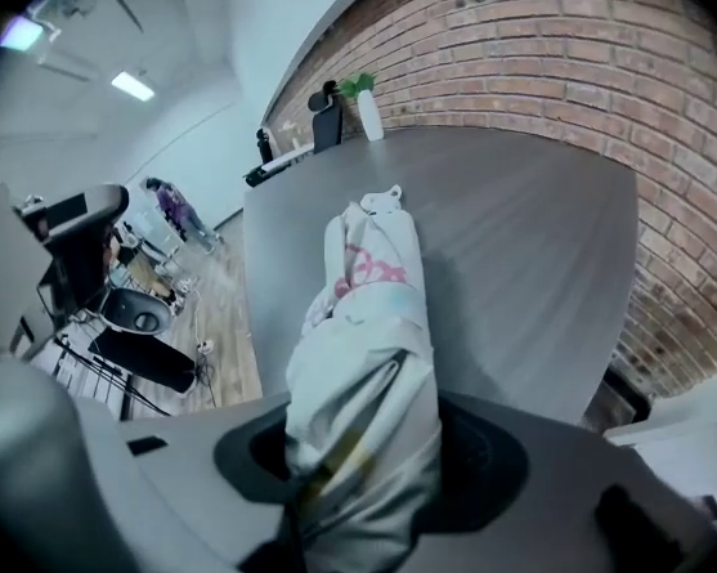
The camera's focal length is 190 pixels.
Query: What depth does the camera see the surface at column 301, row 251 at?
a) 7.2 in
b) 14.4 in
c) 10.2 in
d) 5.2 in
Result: c
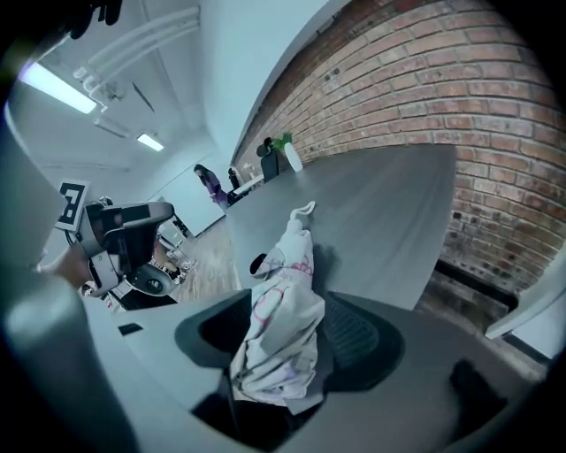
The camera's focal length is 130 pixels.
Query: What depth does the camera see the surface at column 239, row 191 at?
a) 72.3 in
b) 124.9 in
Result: a
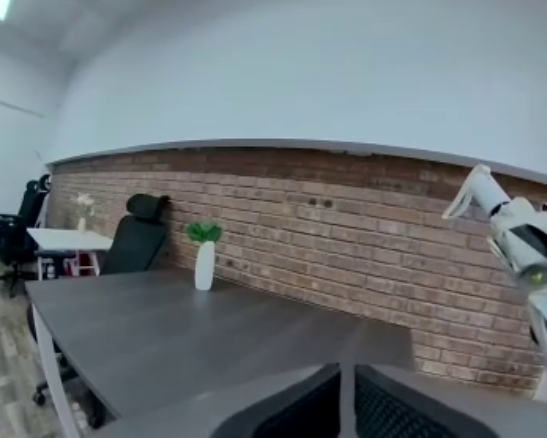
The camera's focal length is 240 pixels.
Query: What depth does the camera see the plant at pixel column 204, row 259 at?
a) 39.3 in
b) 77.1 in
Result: a
